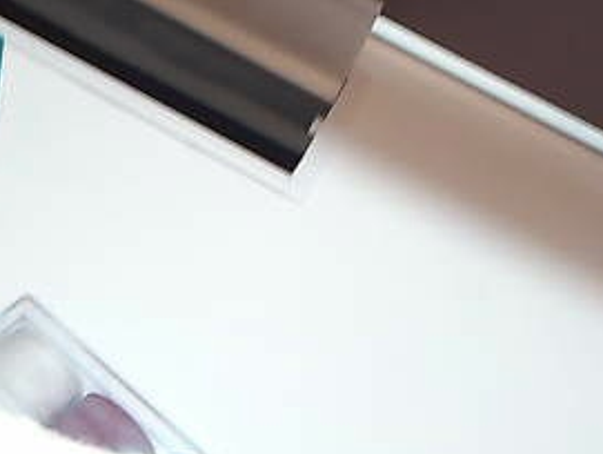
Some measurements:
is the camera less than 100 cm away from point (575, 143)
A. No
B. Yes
B

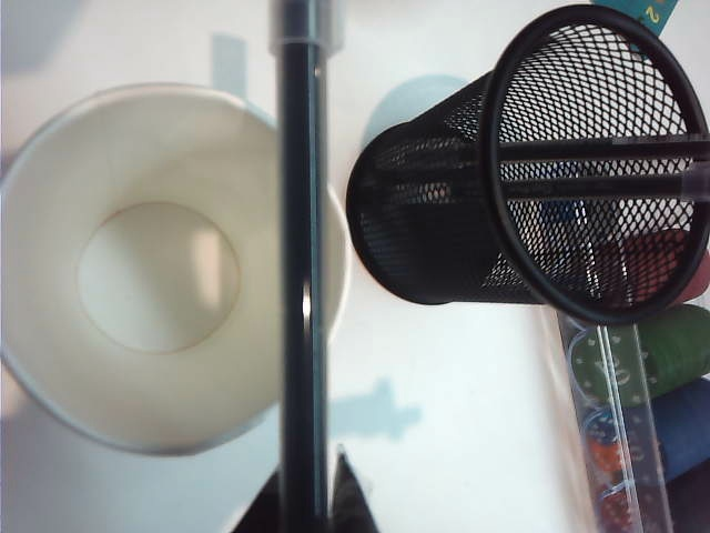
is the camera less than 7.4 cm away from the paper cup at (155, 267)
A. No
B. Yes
A

